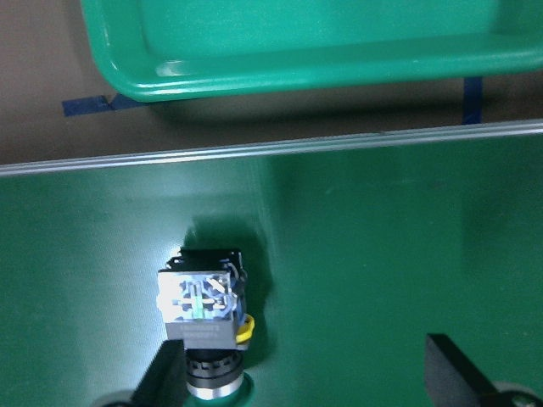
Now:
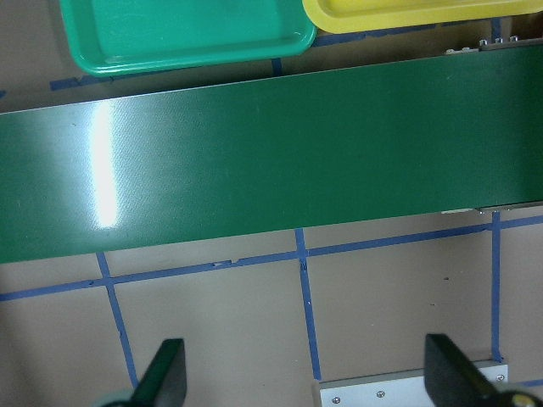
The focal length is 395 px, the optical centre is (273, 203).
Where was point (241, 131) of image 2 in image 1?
[423, 233]
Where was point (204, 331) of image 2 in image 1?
out of view
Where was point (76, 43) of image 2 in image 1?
[103, 39]
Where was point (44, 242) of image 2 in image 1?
[49, 387]
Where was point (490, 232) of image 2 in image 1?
out of view
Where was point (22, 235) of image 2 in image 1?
[13, 372]
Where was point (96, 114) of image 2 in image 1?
[136, 187]
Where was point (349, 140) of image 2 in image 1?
out of view
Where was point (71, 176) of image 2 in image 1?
[91, 290]
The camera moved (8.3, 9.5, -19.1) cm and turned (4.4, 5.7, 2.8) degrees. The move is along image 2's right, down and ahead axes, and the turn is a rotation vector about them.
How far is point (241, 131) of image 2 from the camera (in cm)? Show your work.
Same point in image 1: (423, 233)
Lens distortion: small
Corrected for the turn = (423, 233) rotated by (-4.4, -5.7, -2.8) degrees = (382, 256)
Parallax in x = 382 - 241 = 141 px
Pixels from centre = 382 - 273 = 109 px
Depth = (focal length × move right - pixels from centre × move ahead) / parallax = (395 × 8.3 - 109 × (-19.1)) / 141 = (3278.5 - (-2081.9)) / 141 = 5360.4 / 141 = 38.0 cm
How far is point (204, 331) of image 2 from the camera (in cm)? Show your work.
Same point in image 1: out of view, so can't triangulate
Estimated depth ≈ 51.4 cm
